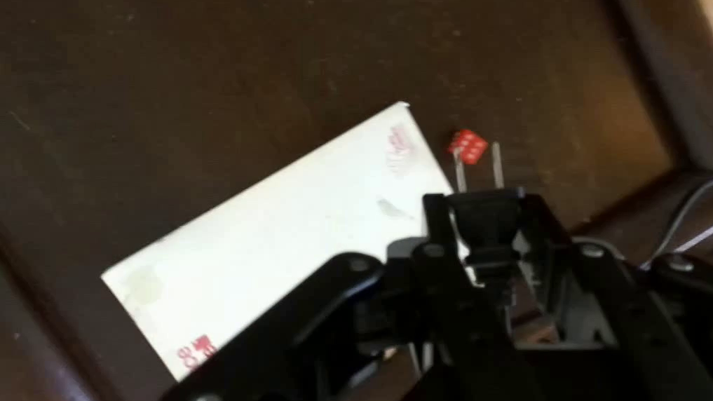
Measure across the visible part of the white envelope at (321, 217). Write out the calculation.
Actual size ≈ 18.9 cm
Opposite edges: (138, 327), (431, 153)
Size in pixels = sqrt((431 - 138)^2 + (327 - 153)^2) = 341 px
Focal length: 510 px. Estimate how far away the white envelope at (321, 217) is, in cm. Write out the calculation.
Distance from the camera = focal length * actual size / size in pixels = 510 * 18.9 / 341 = 28.3 cm
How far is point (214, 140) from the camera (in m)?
0.283
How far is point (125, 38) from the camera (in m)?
0.274
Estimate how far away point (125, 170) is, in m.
0.279
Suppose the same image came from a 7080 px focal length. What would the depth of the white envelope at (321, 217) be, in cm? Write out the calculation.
Distance from the camera = focal length * actual size / size in pixels = 7080 * 18.9 / 341 = 392.4 cm
